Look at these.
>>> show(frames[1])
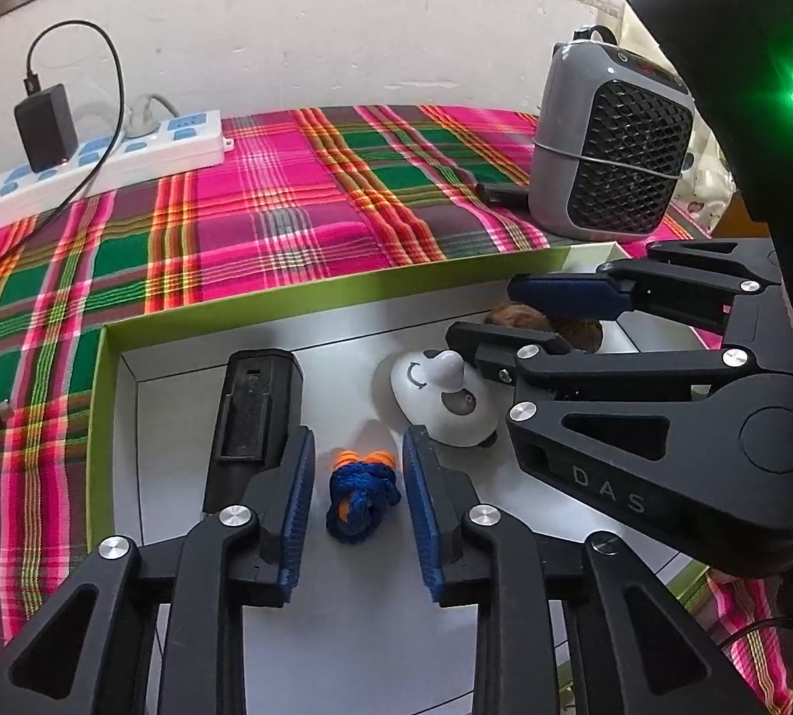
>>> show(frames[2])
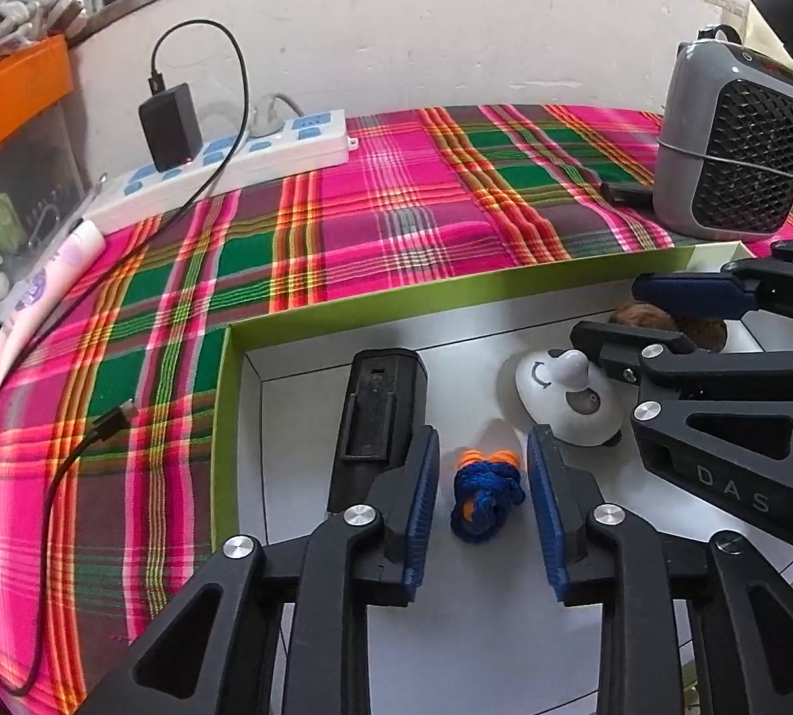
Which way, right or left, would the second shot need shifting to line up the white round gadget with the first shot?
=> left
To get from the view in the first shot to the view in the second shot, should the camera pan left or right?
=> left
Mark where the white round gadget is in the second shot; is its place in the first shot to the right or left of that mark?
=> left
